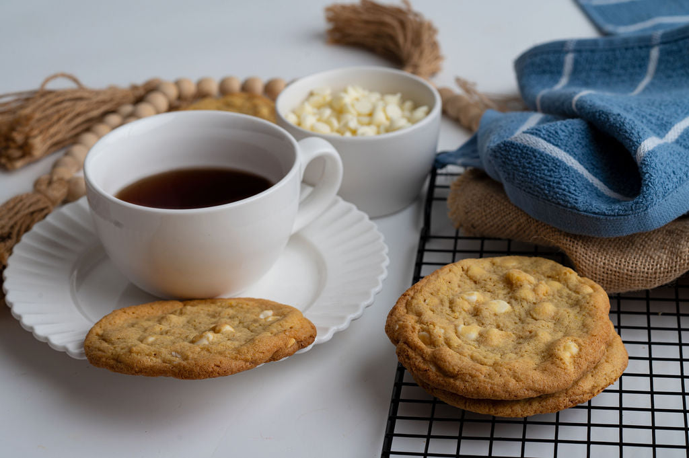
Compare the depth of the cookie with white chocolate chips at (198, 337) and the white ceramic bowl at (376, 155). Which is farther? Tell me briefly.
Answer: The white ceramic bowl, I'd say.
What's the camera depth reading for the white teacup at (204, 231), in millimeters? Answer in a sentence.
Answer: The camera is 473 mm from the white teacup at (204, 231).
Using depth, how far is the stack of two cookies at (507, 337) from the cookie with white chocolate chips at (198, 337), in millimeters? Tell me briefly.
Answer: Roughly 129 mm.
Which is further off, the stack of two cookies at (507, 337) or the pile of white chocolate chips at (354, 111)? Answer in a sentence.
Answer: That would be the pile of white chocolate chips.
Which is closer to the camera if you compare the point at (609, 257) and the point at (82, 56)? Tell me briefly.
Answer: The point at (609, 257), it seems.
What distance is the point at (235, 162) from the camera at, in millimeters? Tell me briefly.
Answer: About 535 mm from the camera.
